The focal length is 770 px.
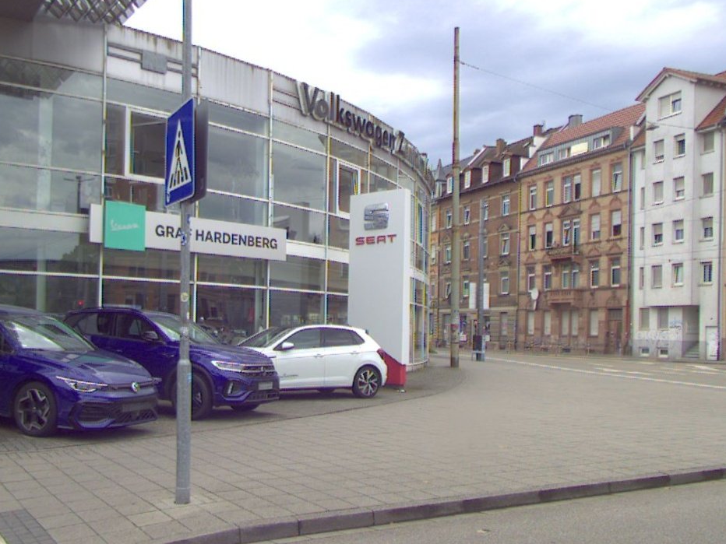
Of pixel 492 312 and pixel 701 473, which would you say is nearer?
pixel 701 473

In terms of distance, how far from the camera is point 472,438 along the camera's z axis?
32.6 ft

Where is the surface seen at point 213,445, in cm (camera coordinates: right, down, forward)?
(-170, 188, 842)

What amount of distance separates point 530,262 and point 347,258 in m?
50.5

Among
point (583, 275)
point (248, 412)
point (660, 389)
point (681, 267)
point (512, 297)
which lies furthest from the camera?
point (512, 297)

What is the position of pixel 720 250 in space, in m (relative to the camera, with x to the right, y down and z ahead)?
(22.13, -1.19, 51.44)

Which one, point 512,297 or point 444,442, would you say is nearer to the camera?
point 444,442

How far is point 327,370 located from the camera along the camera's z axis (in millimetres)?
15033

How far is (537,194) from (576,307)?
10377 mm

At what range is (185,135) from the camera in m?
5.88

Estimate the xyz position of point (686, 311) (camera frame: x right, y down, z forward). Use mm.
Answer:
(21421, 2664, 54489)

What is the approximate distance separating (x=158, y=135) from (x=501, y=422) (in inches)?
285

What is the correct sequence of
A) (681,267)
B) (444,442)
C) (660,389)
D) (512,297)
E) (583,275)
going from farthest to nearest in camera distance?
(512,297) > (583,275) > (681,267) > (660,389) > (444,442)

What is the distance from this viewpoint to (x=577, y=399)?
16385 mm

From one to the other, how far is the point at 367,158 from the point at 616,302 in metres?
39.9

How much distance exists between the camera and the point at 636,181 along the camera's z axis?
2284 inches

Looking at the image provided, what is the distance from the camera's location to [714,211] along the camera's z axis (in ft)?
171

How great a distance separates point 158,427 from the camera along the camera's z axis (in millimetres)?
9457

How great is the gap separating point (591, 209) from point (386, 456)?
56.7m

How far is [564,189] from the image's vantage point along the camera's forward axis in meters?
65.2

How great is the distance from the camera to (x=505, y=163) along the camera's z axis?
71818mm

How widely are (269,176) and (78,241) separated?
229 inches

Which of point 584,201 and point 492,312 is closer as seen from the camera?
point 584,201
